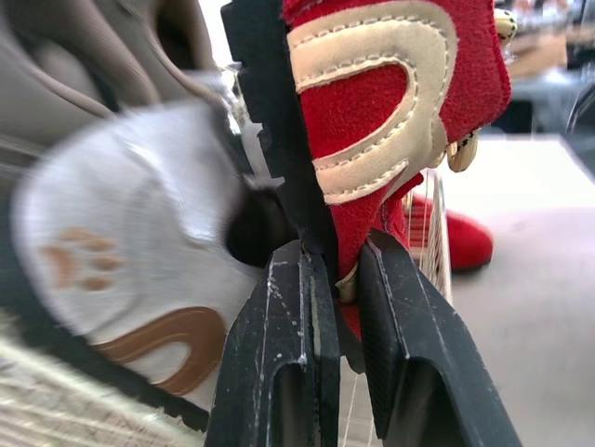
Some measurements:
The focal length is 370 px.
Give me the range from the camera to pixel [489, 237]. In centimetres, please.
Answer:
about 35.6 centimetres
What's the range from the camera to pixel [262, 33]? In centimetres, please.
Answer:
about 6.4 centimetres
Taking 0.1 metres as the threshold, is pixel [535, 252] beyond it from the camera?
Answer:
yep
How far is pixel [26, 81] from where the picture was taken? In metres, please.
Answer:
about 0.096 metres
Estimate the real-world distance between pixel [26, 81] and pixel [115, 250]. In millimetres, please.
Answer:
about 52 millimetres
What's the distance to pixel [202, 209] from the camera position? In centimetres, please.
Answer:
about 9.6 centimetres
